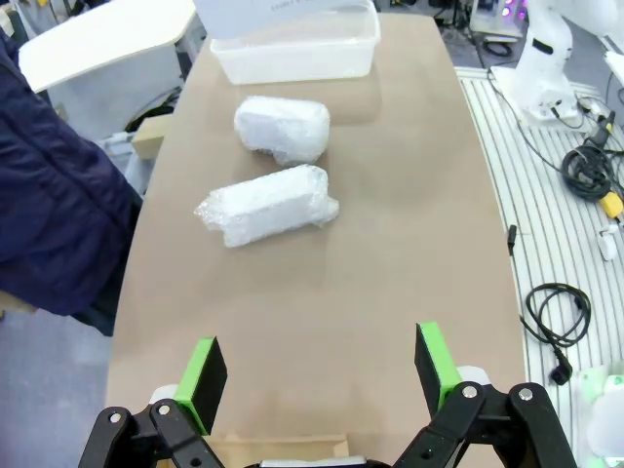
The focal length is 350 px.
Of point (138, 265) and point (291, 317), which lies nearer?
point (291, 317)

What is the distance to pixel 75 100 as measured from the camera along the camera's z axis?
2.23 meters

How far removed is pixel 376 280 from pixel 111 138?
1.91 meters

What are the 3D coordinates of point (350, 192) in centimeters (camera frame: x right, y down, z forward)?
(5.5, -7.2, 54.4)

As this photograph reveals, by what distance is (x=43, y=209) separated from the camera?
0.46 m

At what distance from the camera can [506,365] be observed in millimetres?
405

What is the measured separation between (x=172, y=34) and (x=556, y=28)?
1.00 meters

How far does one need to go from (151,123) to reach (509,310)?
69.30 inches

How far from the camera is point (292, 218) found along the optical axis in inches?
19.25

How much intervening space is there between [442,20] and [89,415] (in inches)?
127.74

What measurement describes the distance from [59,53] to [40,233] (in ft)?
3.31

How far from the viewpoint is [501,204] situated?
0.66m

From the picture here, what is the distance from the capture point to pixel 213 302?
0.48m

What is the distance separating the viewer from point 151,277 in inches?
19.97

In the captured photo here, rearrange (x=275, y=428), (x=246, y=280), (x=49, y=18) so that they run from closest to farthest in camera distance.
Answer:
1. (x=275, y=428)
2. (x=246, y=280)
3. (x=49, y=18)

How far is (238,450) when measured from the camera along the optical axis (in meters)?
0.39

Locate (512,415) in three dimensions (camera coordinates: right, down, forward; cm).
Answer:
(5.4, 4.9, 7.8)

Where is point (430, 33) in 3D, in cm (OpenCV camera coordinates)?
(28.3, -50.2, 73.3)

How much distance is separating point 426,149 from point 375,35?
23.4 cm

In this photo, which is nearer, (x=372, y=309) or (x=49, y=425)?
(x=372, y=309)

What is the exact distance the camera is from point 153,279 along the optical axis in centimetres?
50.6

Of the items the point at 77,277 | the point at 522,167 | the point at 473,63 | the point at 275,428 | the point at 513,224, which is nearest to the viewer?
the point at 275,428

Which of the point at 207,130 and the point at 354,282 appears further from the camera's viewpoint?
the point at 207,130
